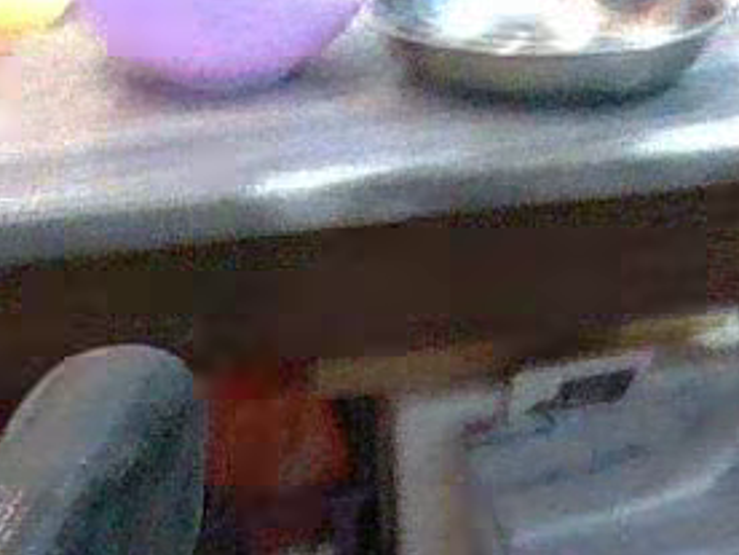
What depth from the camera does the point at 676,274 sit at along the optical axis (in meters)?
0.450

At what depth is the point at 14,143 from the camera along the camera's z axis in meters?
0.423

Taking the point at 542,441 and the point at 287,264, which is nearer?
the point at 287,264

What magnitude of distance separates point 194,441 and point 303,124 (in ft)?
1.101

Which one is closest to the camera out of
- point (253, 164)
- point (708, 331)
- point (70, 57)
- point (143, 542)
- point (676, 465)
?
point (143, 542)

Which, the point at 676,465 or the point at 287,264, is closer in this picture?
the point at 287,264

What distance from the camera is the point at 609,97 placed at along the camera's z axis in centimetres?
42.7

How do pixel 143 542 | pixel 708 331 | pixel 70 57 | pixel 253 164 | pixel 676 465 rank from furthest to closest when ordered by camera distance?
1. pixel 708 331
2. pixel 676 465
3. pixel 70 57
4. pixel 253 164
5. pixel 143 542

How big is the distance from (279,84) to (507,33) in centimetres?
10.9

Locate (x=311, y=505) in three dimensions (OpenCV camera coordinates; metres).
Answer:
(-0.055, 0.221, 1.046)

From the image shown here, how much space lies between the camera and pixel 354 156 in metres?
0.392

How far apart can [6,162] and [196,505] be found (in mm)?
331

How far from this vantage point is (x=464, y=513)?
1.046m

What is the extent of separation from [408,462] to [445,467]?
3.8 cm

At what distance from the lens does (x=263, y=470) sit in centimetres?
102.8

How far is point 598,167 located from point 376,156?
0.079 m

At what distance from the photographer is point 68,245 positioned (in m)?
0.367

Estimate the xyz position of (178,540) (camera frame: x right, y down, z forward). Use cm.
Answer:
(-1.7, 2.3, 9.4)

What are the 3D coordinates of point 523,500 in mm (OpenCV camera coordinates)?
(129, 187, 892)

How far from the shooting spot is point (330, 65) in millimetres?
483

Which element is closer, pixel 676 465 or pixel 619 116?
pixel 619 116

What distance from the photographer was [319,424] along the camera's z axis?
3.355 ft

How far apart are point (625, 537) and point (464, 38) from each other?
0.512 m
